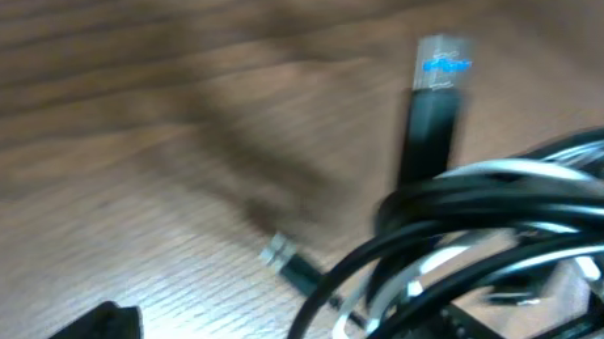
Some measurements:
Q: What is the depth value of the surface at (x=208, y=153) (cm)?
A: I'd say 20.7 cm.
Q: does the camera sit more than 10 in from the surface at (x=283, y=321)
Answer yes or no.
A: no
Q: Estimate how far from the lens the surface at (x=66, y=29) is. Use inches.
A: Maybe 7.3 in.
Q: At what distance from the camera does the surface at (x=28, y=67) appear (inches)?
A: I'd estimate 7.0 in.
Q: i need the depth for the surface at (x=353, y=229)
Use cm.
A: Estimated at 23.6 cm.
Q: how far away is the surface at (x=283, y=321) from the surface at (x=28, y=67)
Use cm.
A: Roughly 16.8 cm in a straight line.
